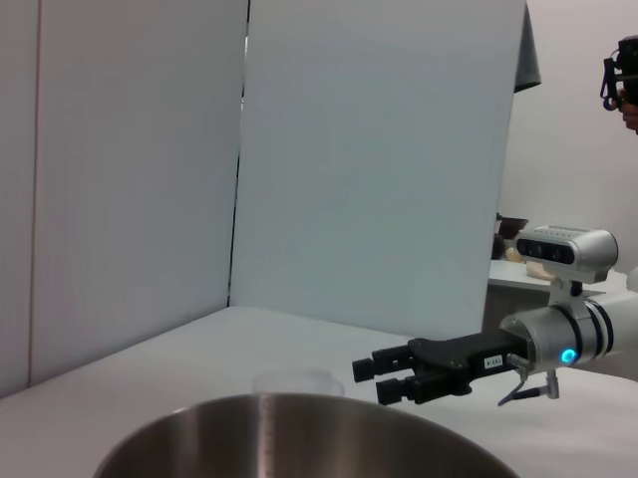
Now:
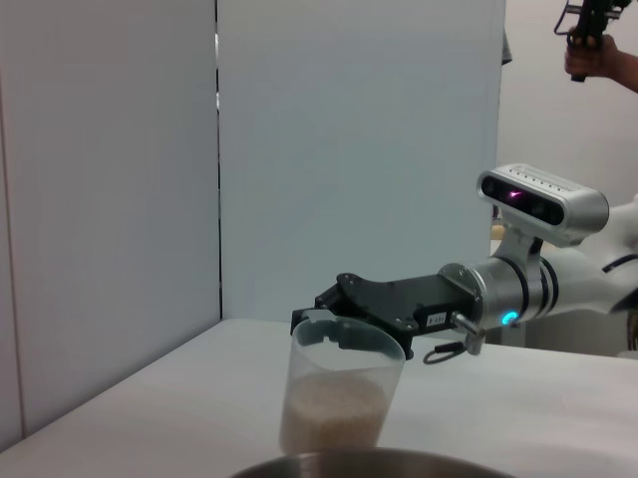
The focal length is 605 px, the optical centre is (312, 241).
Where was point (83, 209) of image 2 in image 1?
[104, 183]
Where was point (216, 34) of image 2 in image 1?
[247, 36]
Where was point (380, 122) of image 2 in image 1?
[394, 128]
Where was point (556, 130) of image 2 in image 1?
[585, 159]
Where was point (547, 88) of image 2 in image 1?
[579, 116]
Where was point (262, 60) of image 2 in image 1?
[288, 61]
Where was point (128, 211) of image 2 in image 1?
[146, 190]
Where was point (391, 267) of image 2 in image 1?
[393, 268]
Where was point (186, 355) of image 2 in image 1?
[190, 332]
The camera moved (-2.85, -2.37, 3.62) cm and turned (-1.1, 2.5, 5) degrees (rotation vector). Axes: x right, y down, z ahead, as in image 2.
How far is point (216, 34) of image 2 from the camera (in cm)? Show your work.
Match in image 1: (247, 36)
Lens distortion: small
Without the rotation = (247, 36) rotated by (1.1, -2.5, -5) degrees = (201, 29)
Parallax in x = 201 - 216 = -15 px
Pixels from centre = 201 - 312 = -111 px
Depth = (focal length × move right - pixels from centre × move ahead) / parallax = (605 × (-2.85) - (-111) × 3.62) / (-15) = (-1724.25 - (-401.82)) / (-15) = -1322.43 / (-15) = 88.2 cm
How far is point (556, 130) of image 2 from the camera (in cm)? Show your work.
Match in image 1: (585, 159)
Lens distortion: small
Without the rotation = (585, 159) rotated by (1.1, -2.5, -5) degrees = (546, 127)
Parallax in x = 546 - 556 = -10 px
Pixels from centre = 546 - 312 = 234 px
Depth = (focal length × move right - pixels from centre × move ahead) / parallax = (605 × (-2.85) - 234 × 3.62) / (-10) = (-1724.25 - 847.08) / (-10) = -2571.33 / (-10) = 257.1 cm
